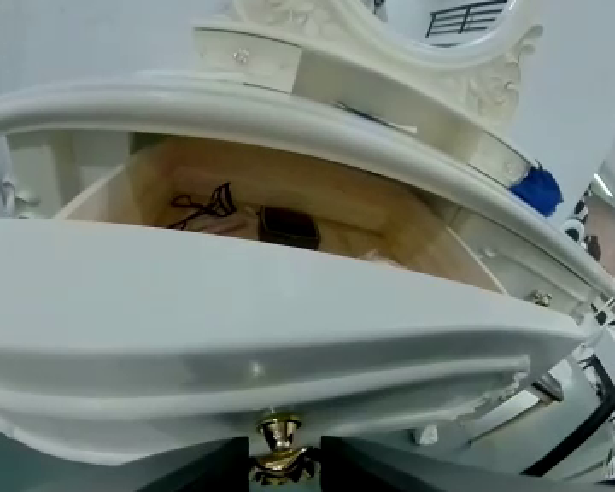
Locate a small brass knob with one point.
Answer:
(282,446)

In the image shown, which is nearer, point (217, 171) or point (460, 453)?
point (217, 171)

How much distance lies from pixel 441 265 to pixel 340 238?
4.87 inches

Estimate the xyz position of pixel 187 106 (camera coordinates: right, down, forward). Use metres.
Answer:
(-0.073, -0.092, 0.153)

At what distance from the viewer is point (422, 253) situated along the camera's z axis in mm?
290

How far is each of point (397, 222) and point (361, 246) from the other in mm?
59

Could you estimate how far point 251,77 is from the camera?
1.298 feet

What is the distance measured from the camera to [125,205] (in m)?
0.176

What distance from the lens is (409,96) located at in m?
0.472

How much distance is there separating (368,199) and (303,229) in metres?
0.091

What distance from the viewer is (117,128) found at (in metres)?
0.155

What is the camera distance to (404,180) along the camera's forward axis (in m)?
0.219

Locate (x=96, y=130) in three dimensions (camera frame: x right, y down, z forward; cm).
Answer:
(-17.1, -10.8, 18.0)

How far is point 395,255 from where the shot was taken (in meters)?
0.338

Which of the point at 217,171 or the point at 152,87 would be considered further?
the point at 217,171

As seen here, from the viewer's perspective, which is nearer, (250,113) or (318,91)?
(250,113)

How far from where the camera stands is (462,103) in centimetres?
55.3

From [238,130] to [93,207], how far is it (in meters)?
0.104

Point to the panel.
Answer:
[204,330]
